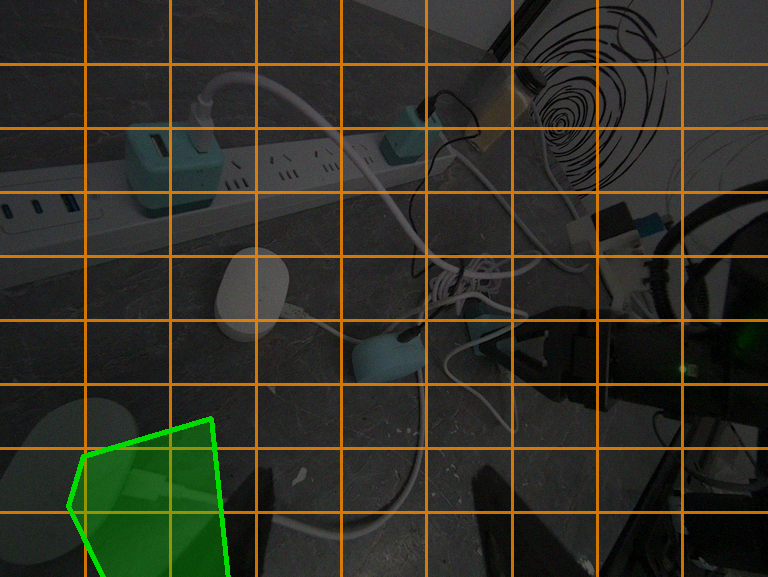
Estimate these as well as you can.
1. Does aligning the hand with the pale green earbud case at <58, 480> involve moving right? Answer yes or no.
no
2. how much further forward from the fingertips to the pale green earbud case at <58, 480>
about 2.5 cm
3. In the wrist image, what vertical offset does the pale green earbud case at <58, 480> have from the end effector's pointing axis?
down: 3.9 cm
